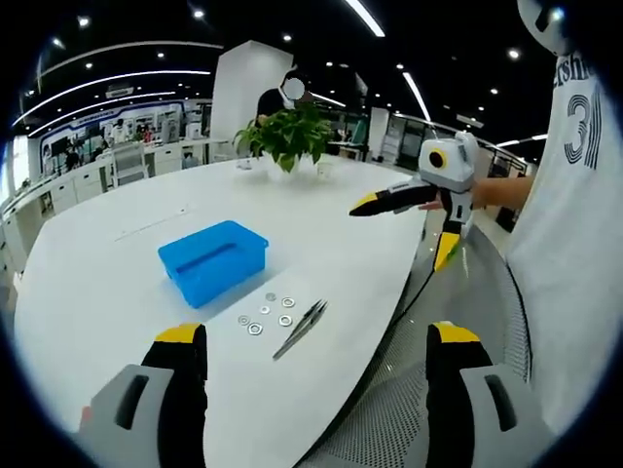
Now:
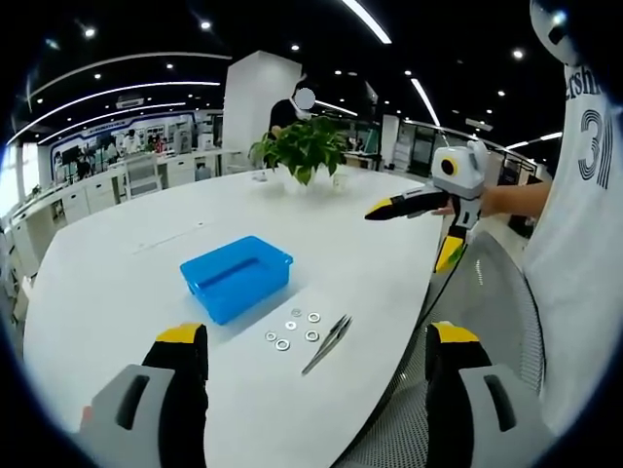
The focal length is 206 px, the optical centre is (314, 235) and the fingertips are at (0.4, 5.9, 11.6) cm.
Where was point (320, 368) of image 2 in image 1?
[292, 353]
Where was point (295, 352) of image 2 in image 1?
[267, 337]
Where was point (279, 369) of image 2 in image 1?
[251, 353]
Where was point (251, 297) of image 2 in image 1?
[226, 281]
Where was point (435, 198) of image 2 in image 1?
[423, 192]
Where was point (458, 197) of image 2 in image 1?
[448, 190]
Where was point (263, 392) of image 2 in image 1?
[234, 377]
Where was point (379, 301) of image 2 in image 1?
[357, 288]
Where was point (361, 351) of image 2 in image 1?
[336, 338]
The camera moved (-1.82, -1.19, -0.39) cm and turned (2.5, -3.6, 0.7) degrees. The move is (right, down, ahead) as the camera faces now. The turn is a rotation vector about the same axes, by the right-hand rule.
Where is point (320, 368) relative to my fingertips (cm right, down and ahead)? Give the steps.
Same point in image 1: (292, 353)
Lens distortion: too large to triangulate
Depth ≈ 22.1 cm
Right of the camera ≈ 0.7 cm
Down from the camera ≈ 16.8 cm
From the fingertips = (right, down, depth) - fingertips = (0.7, 16.8, 22.1) - (0.4, 5.9, 11.6) = (0.3, 10.9, 10.5) cm
Between the fingers? no
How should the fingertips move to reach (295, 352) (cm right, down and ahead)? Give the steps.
Same point in image 1: (267, 337)
Lens distortion: too large to triangulate
Depth ≈ 24.0 cm
Right of the camera ≈ -2.6 cm
Down from the camera ≈ 15.5 cm
From the fingertips = (right, down, depth) - fingertips = (-2.6, 15.5, 24.0) - (0.4, 5.9, 11.6) = (-3.0, 9.6, 12.4) cm
Between the fingers? no
